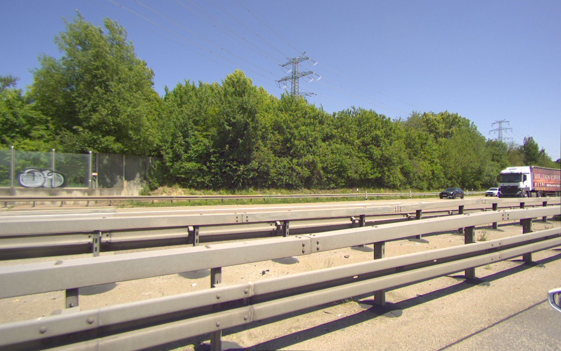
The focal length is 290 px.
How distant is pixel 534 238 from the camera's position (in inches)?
198

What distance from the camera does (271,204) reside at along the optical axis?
20989 mm

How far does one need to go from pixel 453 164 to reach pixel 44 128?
212 feet

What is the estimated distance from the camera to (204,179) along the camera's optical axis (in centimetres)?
2693

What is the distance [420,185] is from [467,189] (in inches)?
419

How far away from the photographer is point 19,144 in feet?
66.2

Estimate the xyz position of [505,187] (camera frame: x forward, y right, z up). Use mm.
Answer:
(35840, 27728, -1178)

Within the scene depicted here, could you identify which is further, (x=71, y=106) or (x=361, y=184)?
(x=361, y=184)

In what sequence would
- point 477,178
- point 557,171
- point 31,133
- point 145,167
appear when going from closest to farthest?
point 31,133 < point 145,167 < point 557,171 < point 477,178

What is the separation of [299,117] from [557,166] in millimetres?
37938

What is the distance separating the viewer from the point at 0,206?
823 centimetres

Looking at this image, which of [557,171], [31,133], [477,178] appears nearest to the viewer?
[31,133]

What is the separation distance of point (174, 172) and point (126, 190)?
433cm

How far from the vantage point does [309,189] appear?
111ft

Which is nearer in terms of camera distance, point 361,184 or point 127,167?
point 127,167

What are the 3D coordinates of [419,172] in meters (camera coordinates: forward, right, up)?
(50.13, 23.82, 0.88)

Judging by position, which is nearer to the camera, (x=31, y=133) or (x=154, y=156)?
(x=31, y=133)

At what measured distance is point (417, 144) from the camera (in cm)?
5409

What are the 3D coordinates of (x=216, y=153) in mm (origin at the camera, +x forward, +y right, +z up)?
(26668, -6125, 2171)

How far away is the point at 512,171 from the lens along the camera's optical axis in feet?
116

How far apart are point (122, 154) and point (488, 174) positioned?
80982mm

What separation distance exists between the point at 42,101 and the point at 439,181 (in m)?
61.1

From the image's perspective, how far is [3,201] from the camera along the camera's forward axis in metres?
8.26
